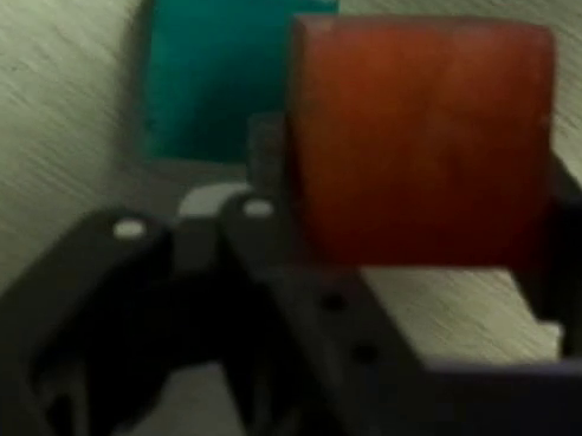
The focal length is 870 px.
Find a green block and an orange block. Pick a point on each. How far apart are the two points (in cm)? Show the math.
Green block: at (221, 10), depth ~ 22.3 cm
Orange block: at (421, 92), depth ~ 13.5 cm
Offset across the image ~ 3.7 cm
Depth offset = 22.3 - 13.5 = 8.8 cm
Distance = sqrt(offset across the image**2 + depth offset**2) = sqrt(3.7**2 + 8.8**2) = 9.5 cm
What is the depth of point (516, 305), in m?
0.306
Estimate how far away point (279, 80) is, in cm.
22.6
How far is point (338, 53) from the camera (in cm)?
13.5
